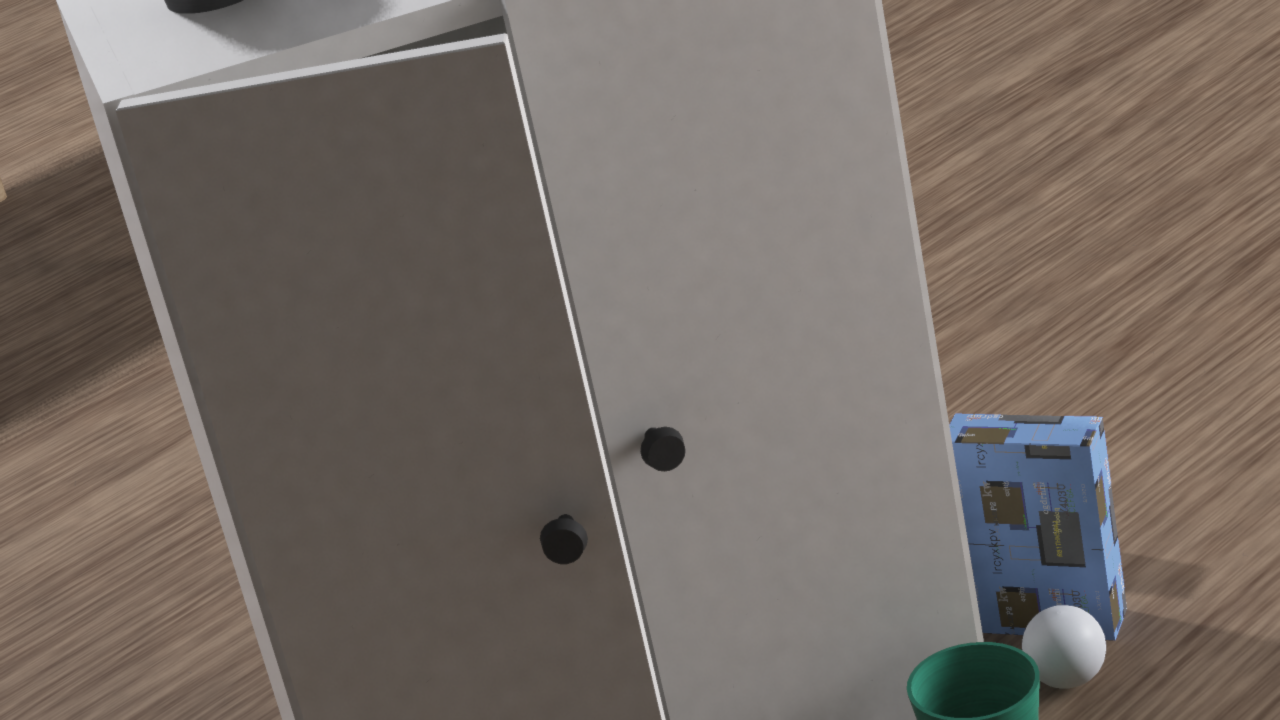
Is the distance from the camera to the point at column 1113, row 432 greater than the distance to the box at column 1038, row 518? Reply YES or NO.

YES

Say the depth of the ball at column 1065, row 646. Tell me briefly.

Looks like 5.7 feet.

Of the point at column 943, row 584 and the point at column 1108, row 433, which is a longer way from the camera? Tell me briefly.

The point at column 1108, row 433 is the more distant one.

What distance separates the point at column 330, row 244 from the camera? Tell me briefly.

It's 4.7 feet away.

Let me know the depth of the point at column 995, row 231. Tell me briefly.

It's 8.0 feet away.

